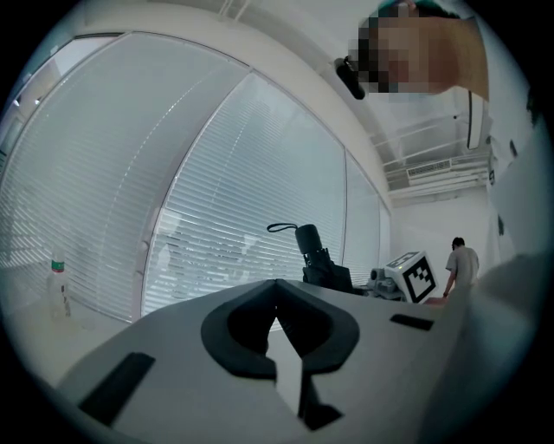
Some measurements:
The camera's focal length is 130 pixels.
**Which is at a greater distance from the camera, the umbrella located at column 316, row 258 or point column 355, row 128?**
That's point column 355, row 128.

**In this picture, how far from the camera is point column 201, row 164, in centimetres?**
It's about 43.8 centimetres away.

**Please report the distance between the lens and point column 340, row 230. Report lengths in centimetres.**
It's 96.3 centimetres away.

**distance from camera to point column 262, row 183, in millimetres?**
Estimated at 594 millimetres.

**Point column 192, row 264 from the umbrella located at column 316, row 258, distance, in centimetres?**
That's roughly 41.4 centimetres.

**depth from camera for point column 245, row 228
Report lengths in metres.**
About 0.525 metres.

